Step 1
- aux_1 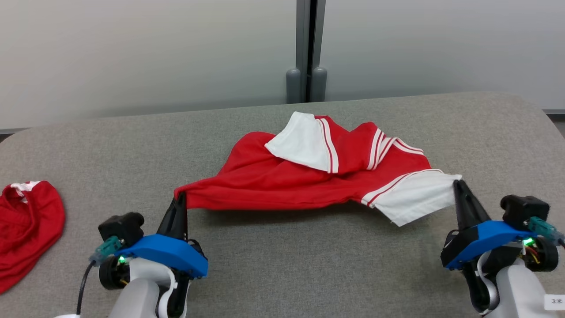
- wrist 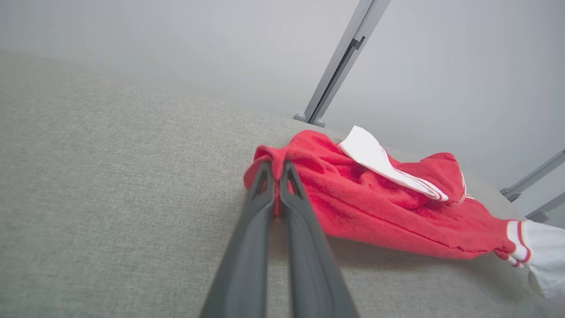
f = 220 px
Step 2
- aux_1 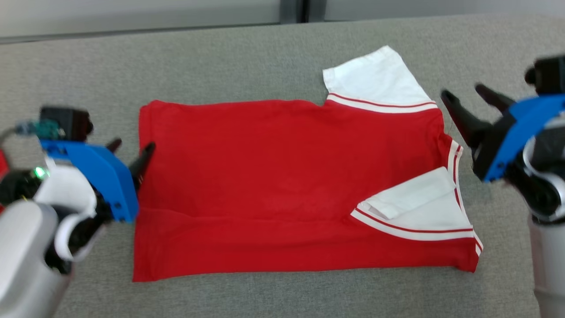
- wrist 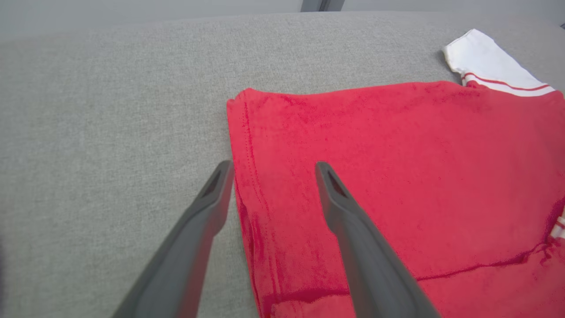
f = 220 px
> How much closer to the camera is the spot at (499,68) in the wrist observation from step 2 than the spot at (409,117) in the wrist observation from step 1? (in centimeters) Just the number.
44.9
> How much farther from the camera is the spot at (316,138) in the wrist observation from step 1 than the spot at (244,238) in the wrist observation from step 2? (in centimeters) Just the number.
12.9
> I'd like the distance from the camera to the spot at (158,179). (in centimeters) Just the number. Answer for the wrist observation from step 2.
16.6
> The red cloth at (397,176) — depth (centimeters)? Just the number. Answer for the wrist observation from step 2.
18.6
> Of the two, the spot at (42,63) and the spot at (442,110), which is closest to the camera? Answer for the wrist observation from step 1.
spot at (42,63)
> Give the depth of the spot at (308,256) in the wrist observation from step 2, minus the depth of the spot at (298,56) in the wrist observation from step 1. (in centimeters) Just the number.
-41.8
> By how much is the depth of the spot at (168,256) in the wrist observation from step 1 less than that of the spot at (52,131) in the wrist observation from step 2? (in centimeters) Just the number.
2.5
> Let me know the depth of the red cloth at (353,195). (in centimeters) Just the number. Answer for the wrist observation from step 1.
17.4
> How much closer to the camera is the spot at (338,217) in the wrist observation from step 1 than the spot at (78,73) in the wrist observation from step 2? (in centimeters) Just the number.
2.7
